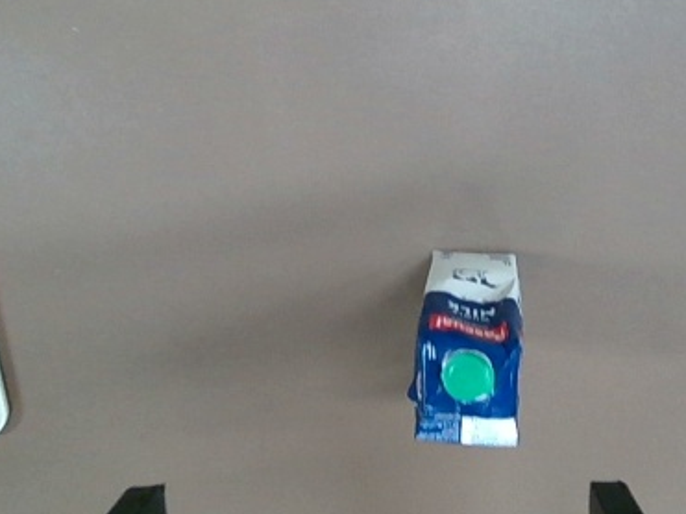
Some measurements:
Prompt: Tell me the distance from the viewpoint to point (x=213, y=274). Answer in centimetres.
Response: 68.7 cm

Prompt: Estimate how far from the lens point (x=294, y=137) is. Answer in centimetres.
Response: 64.3 cm

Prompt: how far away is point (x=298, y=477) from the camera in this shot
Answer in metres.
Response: 0.726 m

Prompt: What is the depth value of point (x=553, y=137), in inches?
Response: 23.9 in

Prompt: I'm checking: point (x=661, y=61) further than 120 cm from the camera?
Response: no

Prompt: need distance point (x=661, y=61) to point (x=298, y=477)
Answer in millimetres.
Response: 518 mm

